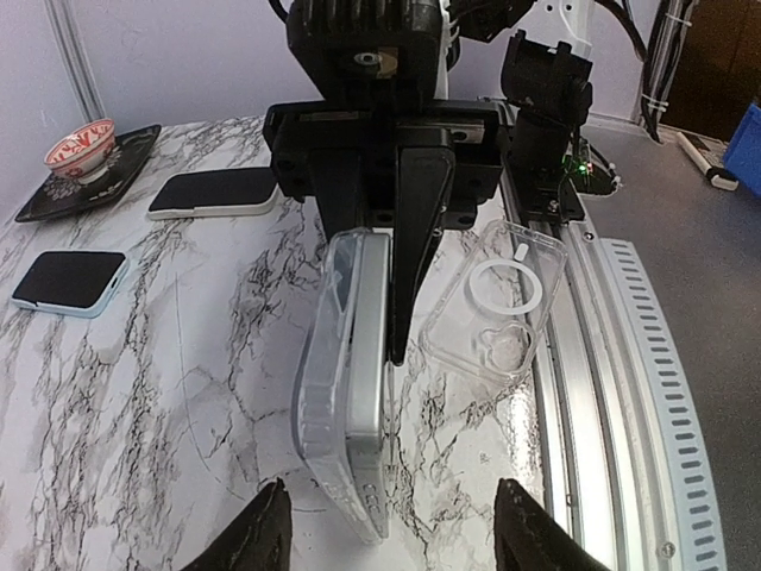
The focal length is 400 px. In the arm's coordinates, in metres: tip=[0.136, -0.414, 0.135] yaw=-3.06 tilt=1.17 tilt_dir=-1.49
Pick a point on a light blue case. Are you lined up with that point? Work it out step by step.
Light blue case: at (90, 312)
Spot straight below the gripper: (393, 550)
Gap right in the picture ≈ -0.264 m
Gap up in the picture ≈ 0.159 m
Picture right, in the arm's axes = (cos(yaw), sin(yaw)) = (cos(-3.06), sin(-3.06)) = (-0.997, -0.082)
Picture up, in the arm's axes = (-sin(yaw), cos(yaw)) = (0.082, -0.997)
Move = gap right × picture right + gap up × picture up = -0.264 × (-0.997, -0.082) + 0.159 × (0.082, -0.997) = (0.276, -0.137) m
New position = tip + move = (0.136, -0.414) + (0.276, -0.137) = (0.412, -0.551) m
Length of the move = √(0.276² + (-0.137)²) = 0.308 m
Lined up (within 0.02 m)? 0.308 ≥ 0.02, so no
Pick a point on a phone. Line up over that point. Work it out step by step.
Phone: at (75, 284)
Spot straight below the gripper: (393, 550)
Gap right in the picture ≈ -0.300 m
Gap up in the picture ≈ 0.188 m
Picture right, in the arm's axes = (cos(yaw), sin(yaw)) = (cos(-3.06), sin(-3.06)) = (-0.997, -0.082)
Picture up, in the arm's axes = (-sin(yaw), cos(yaw)) = (0.082, -0.997)
Move = gap right × picture right + gap up × picture up = -0.300 × (-0.997, -0.082) + 0.188 × (0.082, -0.997) = (0.315, -0.163) m
New position = tip + move = (0.136, -0.414) + (0.315, -0.163) = (0.451, -0.577) m
Length of the move = √(0.315² + (-0.163)²) = 0.355 m
Lined up before the move (within 0.02 m)? 0.355 ≥ 0.02, so no
